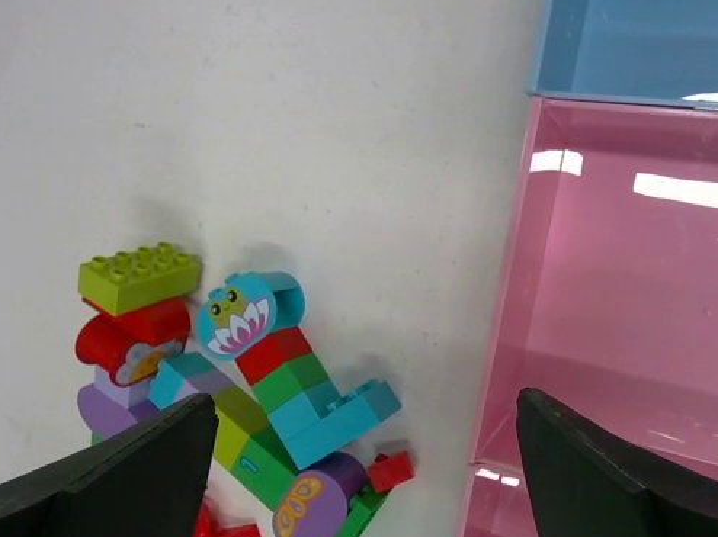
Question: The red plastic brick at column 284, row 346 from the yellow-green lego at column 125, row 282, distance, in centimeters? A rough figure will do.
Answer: ~10 centimeters

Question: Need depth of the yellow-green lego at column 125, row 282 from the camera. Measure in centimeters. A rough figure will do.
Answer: ~32 centimeters

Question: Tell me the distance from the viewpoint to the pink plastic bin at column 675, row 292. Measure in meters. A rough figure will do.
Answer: ~0.27 meters

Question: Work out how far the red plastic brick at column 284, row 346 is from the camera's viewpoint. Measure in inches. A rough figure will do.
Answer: ~13 inches

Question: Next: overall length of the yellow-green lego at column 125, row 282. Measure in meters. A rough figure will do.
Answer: ~0.07 meters

